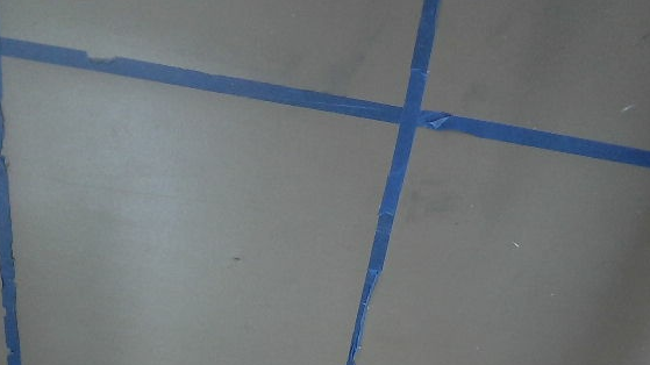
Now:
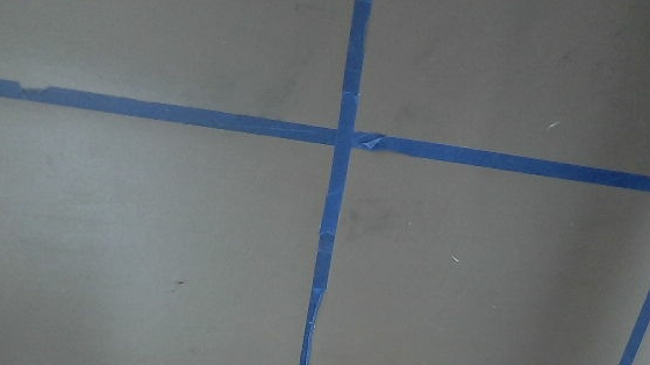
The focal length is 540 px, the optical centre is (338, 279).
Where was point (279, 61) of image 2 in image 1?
[349, 35]
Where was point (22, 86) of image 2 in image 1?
[89, 56]
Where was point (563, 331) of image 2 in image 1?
[621, 322]
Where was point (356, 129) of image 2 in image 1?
[422, 108]
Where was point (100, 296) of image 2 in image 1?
[157, 270]
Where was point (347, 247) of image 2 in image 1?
[405, 228]
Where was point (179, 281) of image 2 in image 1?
[236, 258]
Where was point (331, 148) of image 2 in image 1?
[396, 126]
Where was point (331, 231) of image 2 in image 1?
[391, 212]
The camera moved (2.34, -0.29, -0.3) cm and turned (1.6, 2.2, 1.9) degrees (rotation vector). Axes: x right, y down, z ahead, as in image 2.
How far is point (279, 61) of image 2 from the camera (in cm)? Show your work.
Same point in image 1: (349, 35)
Lens distortion: small
With the camera's turn undone = (349, 35) rotated by (-1.6, -2.2, -1.9) degrees = (321, 53)
Shift in x = 321 − 279 = 42 px
Pixels from centre = 321 − 338 = -17 px
Depth = (focal length × move right − pixels from centre × move ahead) ÷ shift = (540 × 2.34 − (-17) × (-0.3)) ÷ 42 = (1263.6 − 5.1) ÷ 42 = 1258.5 ÷ 42 = 30.0 cm
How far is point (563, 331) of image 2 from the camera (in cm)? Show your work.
Same point in image 1: (621, 322)
Lens distortion: small
With the camera's turn undone = (621, 322) rotated by (-1.6, -2.2, -1.9) degrees = (597, 327)
Shift in x = 597 − 563 = 34 px
Pixels from centre = 597 − 338 = 259 px
Depth = (focal length × move right − pixels from centre × move ahead) ÷ shift = (540 × 2.34 − 259 × (-0.3)) ÷ 34 = (1263.6 − (-77.7)) ÷ 34 = 1341.3 ÷ 34 = 39.4 cm
